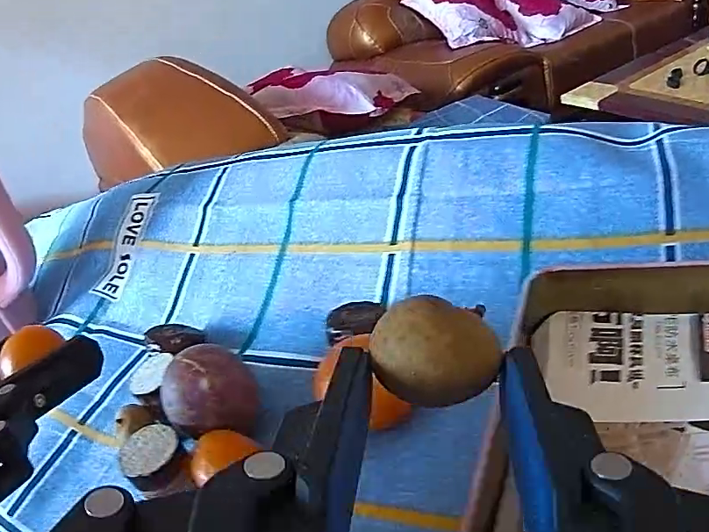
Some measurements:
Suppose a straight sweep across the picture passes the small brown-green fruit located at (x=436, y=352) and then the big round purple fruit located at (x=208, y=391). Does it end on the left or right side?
left
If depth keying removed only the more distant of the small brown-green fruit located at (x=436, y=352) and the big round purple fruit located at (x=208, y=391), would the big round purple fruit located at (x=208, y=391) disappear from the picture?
yes
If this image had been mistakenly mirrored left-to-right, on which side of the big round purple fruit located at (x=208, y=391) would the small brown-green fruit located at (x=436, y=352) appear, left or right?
left
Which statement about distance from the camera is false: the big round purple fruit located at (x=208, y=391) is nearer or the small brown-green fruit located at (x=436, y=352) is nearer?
the big round purple fruit is nearer
